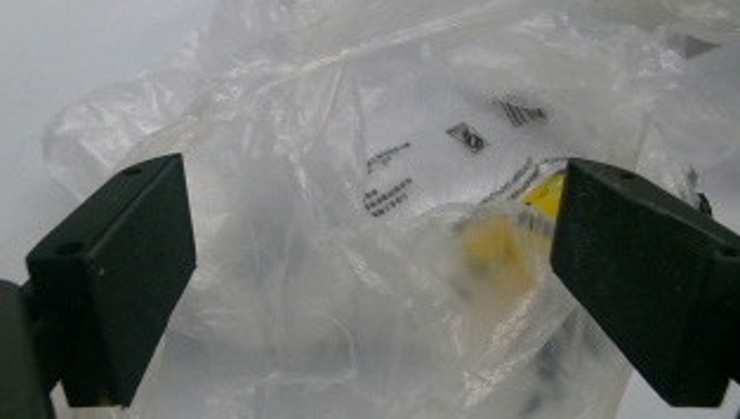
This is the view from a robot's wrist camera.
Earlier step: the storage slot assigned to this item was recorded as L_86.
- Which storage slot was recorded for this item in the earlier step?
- The storage slot recorded for this item was L_86.
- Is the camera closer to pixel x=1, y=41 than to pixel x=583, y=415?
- no
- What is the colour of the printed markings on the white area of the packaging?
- Black
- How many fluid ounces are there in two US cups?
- There are 16 US fluid ounces in two US cups.
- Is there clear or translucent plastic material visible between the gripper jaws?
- Yes, crumpled translucent plastic is visible between the jaws.
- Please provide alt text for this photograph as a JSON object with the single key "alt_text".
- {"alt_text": "Two dark gripper jaws positioned on either side of crumpled translucent plastic packaging with printed markings and a yellow patch."}
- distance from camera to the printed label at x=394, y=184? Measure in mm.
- 250 mm
